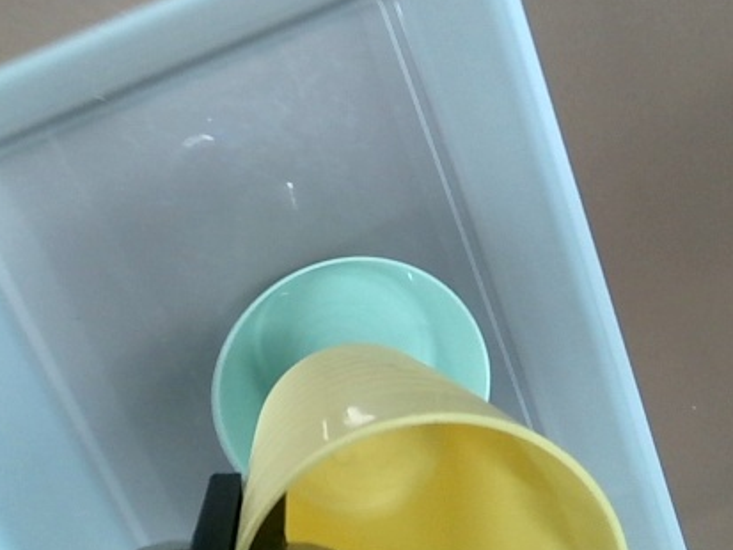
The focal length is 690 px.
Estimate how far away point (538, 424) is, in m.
0.366
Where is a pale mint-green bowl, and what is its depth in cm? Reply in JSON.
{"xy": [341, 300], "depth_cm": 32.5}
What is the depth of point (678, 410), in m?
0.372
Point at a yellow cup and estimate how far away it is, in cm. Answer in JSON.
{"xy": [400, 469], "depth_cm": 21.5}
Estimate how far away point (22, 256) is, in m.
0.323
